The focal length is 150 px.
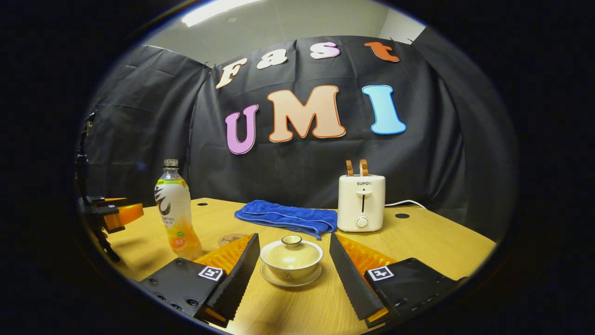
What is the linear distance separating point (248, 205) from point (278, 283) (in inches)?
16.99

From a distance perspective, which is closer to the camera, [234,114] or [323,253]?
[323,253]

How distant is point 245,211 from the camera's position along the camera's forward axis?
0.523 metres

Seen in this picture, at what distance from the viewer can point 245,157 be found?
2.711 feet

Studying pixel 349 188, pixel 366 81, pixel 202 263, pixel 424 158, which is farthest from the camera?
pixel 366 81

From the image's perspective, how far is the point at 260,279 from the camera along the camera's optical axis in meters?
0.181

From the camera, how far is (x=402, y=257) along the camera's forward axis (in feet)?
0.649

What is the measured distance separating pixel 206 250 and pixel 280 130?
2.266 ft

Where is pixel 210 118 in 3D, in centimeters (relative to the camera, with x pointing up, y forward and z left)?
(42.9, 89.6, 64.0)

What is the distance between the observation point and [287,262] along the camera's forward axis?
0.164 metres

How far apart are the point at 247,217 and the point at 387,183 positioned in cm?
61.2

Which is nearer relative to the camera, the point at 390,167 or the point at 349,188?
the point at 349,188

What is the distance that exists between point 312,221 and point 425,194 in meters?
0.555

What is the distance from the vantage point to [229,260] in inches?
3.37

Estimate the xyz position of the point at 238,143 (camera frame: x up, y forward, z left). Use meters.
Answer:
(0.187, 0.832, 0.357)

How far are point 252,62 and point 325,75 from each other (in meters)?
0.643

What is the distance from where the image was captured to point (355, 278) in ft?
0.213

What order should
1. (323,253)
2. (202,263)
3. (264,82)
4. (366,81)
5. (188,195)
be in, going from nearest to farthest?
(202,263) < (188,195) < (323,253) < (366,81) < (264,82)

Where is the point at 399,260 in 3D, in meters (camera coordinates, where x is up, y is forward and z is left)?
(-0.204, 0.194, -0.203)

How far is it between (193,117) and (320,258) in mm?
1398

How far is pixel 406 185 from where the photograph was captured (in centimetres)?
55.1

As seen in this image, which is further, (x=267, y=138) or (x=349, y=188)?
(x=267, y=138)

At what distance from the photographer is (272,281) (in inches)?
6.34
